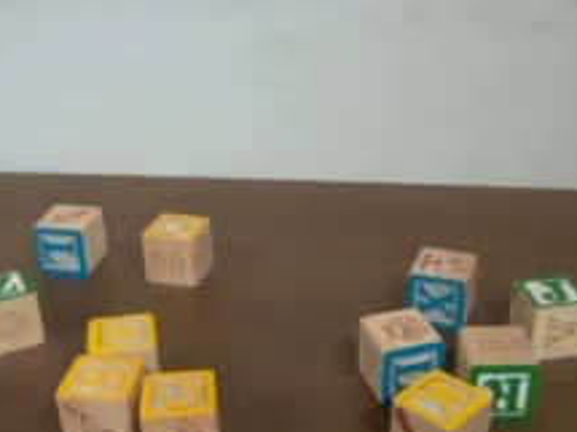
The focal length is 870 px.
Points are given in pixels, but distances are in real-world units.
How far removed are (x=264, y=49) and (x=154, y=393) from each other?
0.307m

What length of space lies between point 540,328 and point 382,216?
0.591 feet

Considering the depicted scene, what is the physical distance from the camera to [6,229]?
57.3cm

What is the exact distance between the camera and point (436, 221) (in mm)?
570

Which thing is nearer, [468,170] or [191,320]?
[191,320]

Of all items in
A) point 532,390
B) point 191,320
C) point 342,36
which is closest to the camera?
point 532,390

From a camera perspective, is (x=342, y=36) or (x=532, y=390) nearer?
(x=532, y=390)

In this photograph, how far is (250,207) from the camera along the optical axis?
0.597m

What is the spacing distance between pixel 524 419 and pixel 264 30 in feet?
1.066

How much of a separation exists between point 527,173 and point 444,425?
319 mm

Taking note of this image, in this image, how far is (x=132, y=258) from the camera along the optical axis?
0.531 m

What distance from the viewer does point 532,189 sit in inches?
24.29

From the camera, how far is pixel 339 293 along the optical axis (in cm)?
48.9

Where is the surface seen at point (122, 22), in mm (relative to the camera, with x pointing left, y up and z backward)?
(112, 129, -604)

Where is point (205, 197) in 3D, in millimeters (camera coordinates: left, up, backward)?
(57, 12, -613)

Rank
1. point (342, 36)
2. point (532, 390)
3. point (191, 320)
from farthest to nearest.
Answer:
point (342, 36) > point (191, 320) > point (532, 390)

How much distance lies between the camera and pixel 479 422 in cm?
34.4

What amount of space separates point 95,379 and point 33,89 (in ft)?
1.057

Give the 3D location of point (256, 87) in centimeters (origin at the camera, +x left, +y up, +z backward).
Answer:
(2.1, 8.8, -61.1)

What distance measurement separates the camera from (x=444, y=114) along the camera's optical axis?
603mm

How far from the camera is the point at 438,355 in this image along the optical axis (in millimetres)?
390
